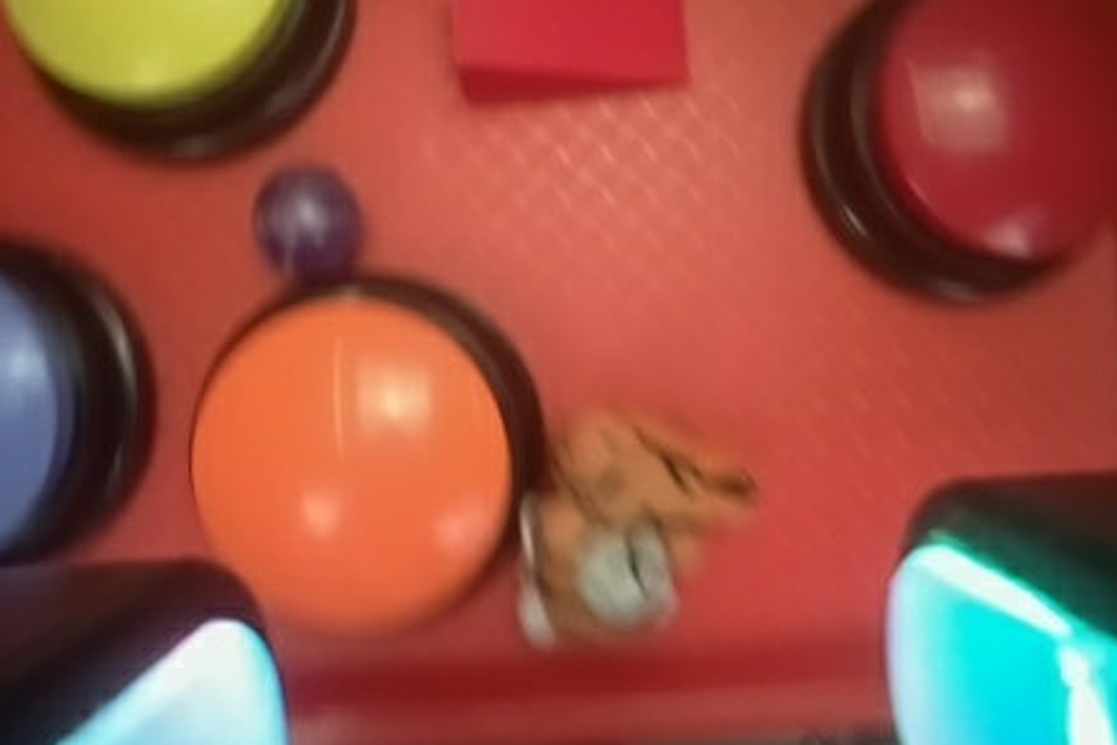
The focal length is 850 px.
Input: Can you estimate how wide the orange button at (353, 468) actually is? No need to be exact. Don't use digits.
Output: seven centimetres
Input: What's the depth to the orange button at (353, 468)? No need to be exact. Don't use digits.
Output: eighteen centimetres
